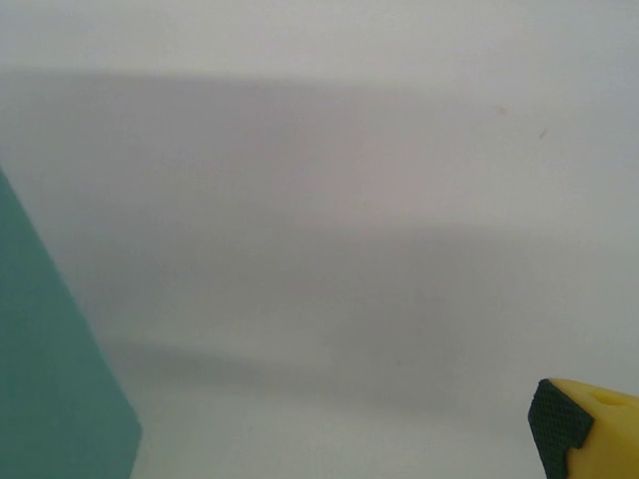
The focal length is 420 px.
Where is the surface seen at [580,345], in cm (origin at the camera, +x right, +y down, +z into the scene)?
(11.9, 4.8, 18.9)

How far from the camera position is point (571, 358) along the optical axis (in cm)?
18.7

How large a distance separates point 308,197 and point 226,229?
0.048 metres

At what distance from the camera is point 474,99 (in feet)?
0.839

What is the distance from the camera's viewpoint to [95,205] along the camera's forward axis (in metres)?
0.240

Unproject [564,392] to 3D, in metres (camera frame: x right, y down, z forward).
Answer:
(0.049, 0.030, 0.082)

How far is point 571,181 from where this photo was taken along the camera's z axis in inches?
8.92

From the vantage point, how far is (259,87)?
0.272 m

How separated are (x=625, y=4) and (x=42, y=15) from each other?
1.384ft

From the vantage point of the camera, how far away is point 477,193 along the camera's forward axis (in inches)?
8.94

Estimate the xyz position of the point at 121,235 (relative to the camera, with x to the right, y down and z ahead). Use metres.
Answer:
(-0.110, -0.002, 0.230)

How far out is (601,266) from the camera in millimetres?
205

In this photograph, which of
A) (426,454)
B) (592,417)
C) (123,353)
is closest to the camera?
(592,417)

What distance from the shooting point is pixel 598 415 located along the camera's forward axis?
73mm

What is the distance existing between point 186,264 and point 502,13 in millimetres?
267

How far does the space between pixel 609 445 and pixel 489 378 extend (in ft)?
0.401

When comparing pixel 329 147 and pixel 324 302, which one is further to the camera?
pixel 329 147

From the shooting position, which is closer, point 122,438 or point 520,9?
point 122,438

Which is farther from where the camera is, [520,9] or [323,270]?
[520,9]

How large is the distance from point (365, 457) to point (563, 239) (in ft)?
0.474

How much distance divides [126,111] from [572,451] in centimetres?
28.6

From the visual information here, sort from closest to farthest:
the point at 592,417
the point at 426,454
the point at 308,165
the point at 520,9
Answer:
the point at 592,417 < the point at 426,454 < the point at 308,165 < the point at 520,9

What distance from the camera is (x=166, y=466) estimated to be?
0.178 metres
